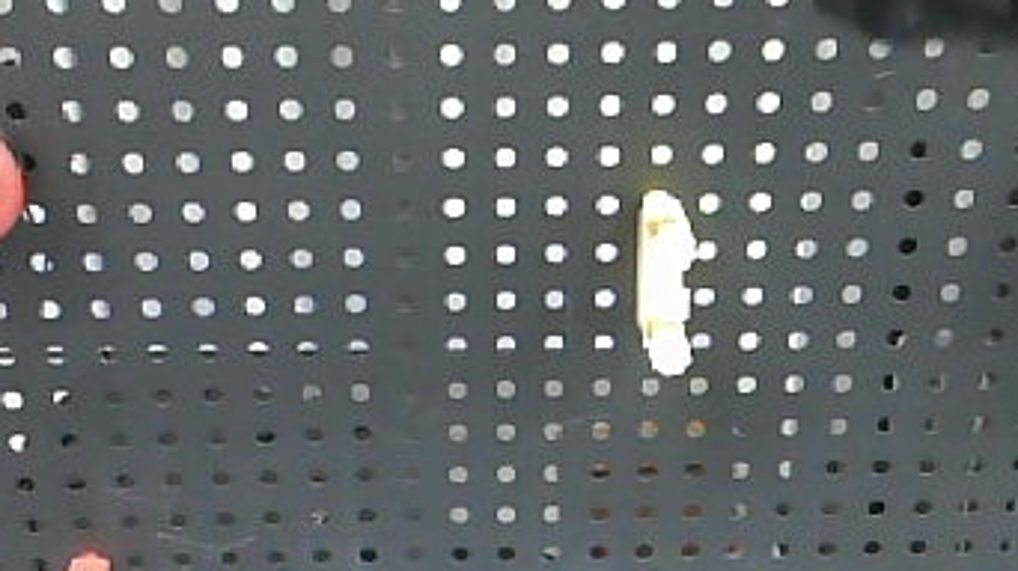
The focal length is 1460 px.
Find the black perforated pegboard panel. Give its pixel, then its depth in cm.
(197, 331), 46.2 cm
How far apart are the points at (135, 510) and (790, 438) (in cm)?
22.0
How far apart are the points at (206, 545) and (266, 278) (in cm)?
10.1
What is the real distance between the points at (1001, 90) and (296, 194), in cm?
21.5
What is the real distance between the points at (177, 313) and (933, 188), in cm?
23.8
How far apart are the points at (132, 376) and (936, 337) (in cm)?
25.9
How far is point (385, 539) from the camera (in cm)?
50.1
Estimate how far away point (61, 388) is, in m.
0.468
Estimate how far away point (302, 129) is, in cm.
43.5
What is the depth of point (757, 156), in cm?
44.2
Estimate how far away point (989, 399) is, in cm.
48.2
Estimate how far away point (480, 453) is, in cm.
49.0
